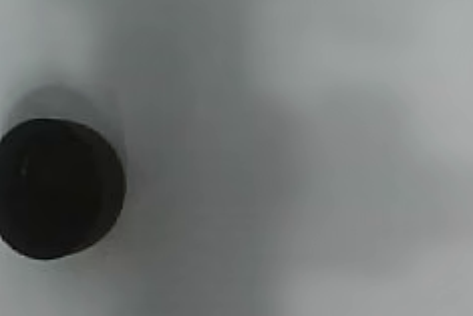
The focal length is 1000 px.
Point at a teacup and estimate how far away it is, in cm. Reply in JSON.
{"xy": [55, 188], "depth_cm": 32.3}
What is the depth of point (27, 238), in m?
0.318
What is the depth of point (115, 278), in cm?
35.6
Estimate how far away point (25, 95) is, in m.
0.364
